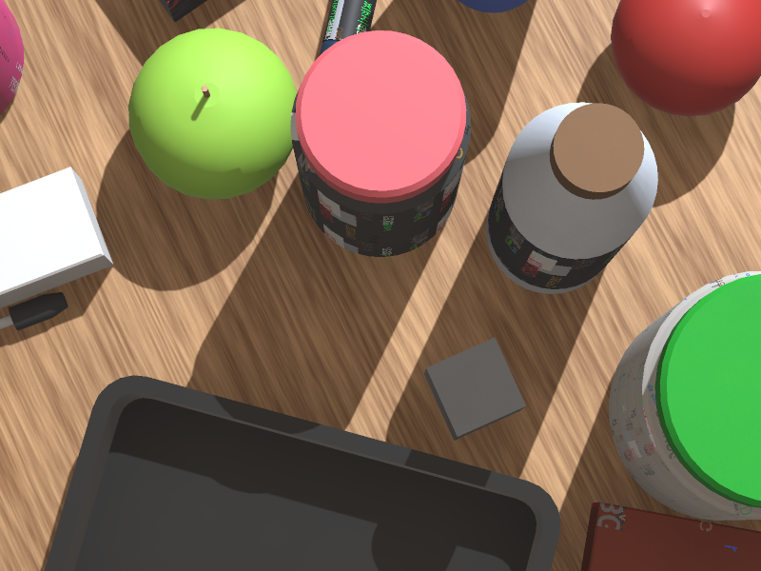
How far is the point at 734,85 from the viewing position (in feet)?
2.278

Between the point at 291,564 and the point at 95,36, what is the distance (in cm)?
23.8

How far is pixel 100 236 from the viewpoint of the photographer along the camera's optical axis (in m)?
0.722

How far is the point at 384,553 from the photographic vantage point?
0.714 m

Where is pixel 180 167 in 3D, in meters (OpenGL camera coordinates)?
(-0.079, 0.046, -0.686)

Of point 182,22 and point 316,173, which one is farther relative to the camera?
point 182,22

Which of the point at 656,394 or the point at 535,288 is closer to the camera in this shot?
the point at 656,394

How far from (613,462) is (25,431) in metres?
0.243

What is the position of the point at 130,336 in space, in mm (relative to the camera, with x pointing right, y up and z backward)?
(-104, -21, -729)

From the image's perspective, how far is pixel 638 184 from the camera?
605mm

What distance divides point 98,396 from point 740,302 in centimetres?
25.5

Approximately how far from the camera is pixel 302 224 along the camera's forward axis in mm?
735

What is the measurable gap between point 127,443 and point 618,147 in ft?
0.841

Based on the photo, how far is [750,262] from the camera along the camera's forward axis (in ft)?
2.407

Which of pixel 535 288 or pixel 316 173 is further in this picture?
pixel 535 288

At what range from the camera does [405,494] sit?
2.352ft

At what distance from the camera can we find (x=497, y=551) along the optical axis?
714 millimetres
